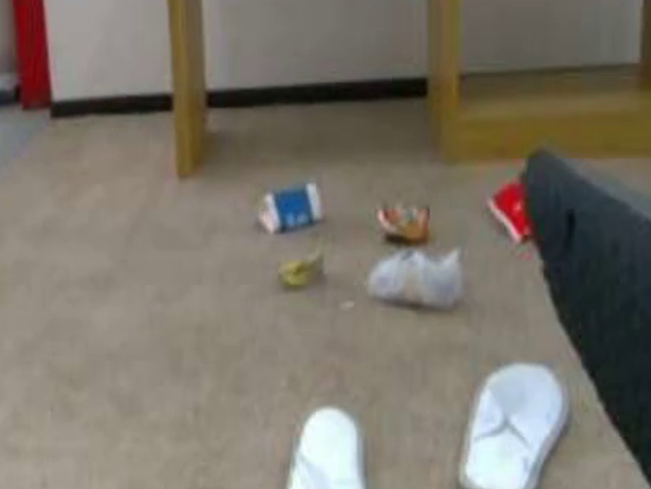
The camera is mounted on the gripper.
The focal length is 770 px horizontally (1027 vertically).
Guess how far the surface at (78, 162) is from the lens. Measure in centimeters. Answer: 186 centimeters
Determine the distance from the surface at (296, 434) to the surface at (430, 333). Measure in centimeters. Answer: 28 centimeters
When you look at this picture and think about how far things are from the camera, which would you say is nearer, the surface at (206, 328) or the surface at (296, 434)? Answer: the surface at (296, 434)
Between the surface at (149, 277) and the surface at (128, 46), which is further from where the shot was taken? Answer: the surface at (128, 46)
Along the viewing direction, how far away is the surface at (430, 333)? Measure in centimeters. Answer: 113 centimeters
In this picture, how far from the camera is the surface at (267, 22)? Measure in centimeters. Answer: 229 centimeters
